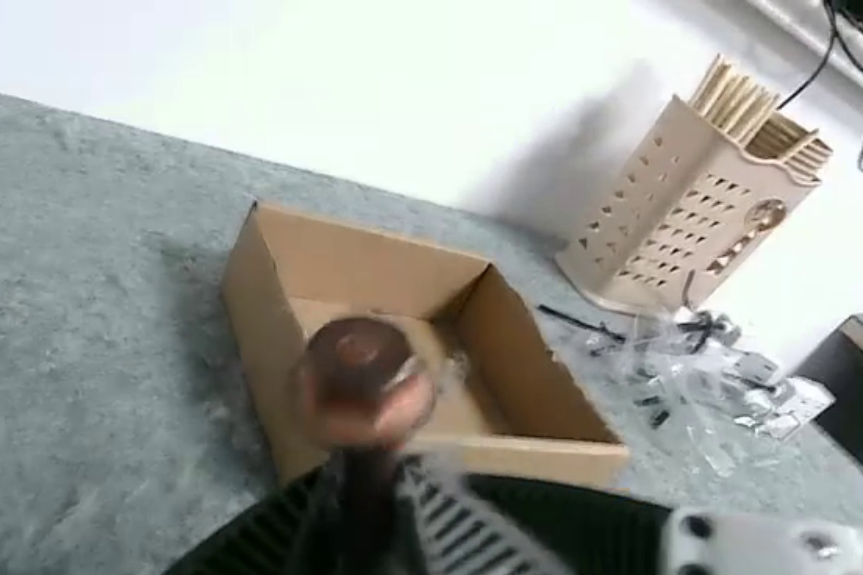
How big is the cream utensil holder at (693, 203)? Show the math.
True size ≈ 15.2 cm
Opposite edges: (621, 311), (741, 145)
Apparent size = √((741 - 621)² + (311 - 145)²) = 205 px
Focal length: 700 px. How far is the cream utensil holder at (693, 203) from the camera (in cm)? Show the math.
Distance from the camera = focal length × true size / apparent size = 700 × 15.2 / 205 = 51.9 cm
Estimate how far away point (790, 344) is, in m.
1.041
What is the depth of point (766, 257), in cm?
83.9
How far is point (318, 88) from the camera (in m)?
0.474
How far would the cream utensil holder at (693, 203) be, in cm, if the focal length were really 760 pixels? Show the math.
Distance from the camera = focal length × true size / apparent size = 760 × 15.2 / 205 = 56.4 cm
